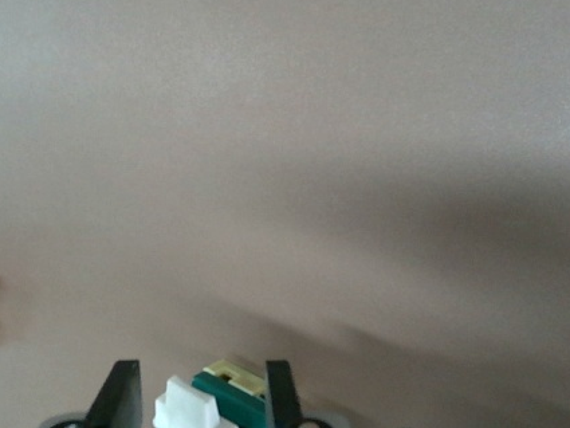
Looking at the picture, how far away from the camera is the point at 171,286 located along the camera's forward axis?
0.27 meters

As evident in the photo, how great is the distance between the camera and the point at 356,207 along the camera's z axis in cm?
21.5

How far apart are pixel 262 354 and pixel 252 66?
0.13 m

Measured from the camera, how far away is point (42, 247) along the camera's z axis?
322mm

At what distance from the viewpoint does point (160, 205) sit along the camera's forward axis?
26.8 cm

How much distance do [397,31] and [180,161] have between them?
120mm

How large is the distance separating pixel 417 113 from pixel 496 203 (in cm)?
4.3

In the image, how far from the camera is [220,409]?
22.4 cm

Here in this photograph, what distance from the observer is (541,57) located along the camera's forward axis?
179 mm

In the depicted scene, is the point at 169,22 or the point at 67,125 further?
the point at 67,125

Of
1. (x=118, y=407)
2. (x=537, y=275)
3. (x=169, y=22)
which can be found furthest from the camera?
(x=169, y=22)

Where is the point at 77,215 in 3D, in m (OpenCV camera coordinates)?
(-0.126, 0.001, 0.303)

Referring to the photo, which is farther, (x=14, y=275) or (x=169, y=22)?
(x=14, y=275)

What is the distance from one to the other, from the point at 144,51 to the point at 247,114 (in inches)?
2.98

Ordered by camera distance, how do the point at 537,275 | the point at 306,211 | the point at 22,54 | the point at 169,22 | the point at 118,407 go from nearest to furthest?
the point at 118,407 → the point at 537,275 → the point at 306,211 → the point at 169,22 → the point at 22,54

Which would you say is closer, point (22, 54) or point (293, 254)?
point (293, 254)

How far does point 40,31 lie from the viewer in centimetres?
31.0

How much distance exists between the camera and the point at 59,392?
1.060ft

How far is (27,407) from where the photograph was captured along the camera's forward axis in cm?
34.3

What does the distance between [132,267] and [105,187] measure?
0.05 metres

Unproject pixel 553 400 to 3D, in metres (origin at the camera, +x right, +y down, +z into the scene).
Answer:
(0.091, 0.063, 0.185)

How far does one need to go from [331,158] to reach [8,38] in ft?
0.81

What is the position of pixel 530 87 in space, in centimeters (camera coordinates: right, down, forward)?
(8.2, -4.3, 18.2)
